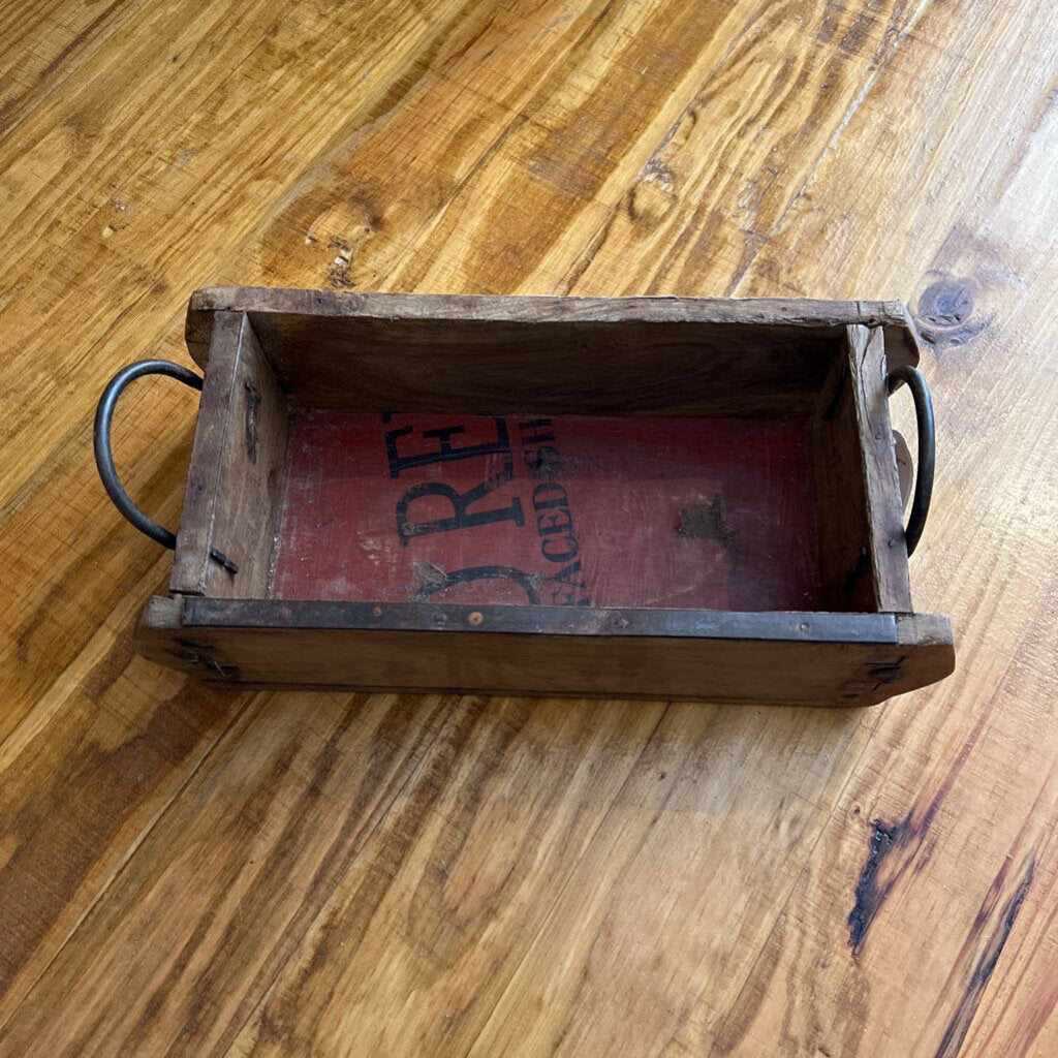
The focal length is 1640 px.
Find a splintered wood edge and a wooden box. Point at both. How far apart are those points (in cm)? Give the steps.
Splintered wood edge: pixel (555, 313), depth ≈ 63.5 cm
Wooden box: pixel (547, 497), depth ≈ 68.5 cm
Difference across the image ≈ 7.0 cm
Depth difference = 68.5 − 63.5 = 5.0 cm
Distance = √(difference across the image² + depth difference²) = √(7.0² + 5.0²) = 8.6 cm
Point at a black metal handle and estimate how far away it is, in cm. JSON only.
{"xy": [923, 448], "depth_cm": 59.4}
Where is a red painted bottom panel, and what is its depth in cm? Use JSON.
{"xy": [549, 511], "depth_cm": 68.2}
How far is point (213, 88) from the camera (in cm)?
78.5
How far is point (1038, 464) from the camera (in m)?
0.707
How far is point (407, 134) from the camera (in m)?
0.773
